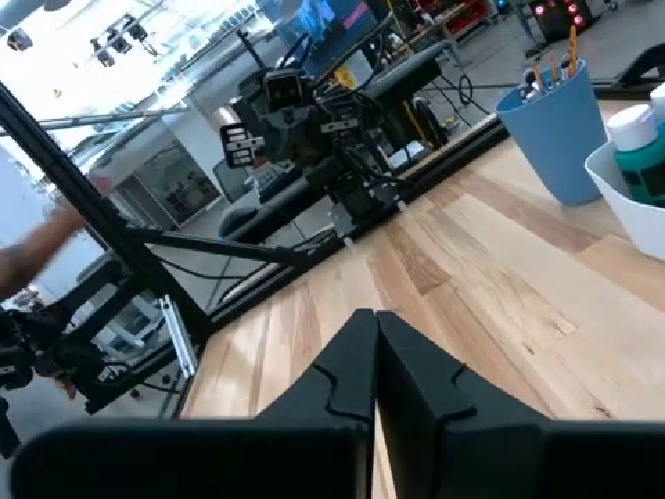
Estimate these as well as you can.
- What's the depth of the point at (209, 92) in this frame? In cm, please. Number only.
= 470.7
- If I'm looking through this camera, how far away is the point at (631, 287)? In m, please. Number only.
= 0.327
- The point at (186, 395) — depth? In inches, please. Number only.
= 26.0
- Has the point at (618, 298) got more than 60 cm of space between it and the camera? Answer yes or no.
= No.
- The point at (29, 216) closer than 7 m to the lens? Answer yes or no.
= Yes.
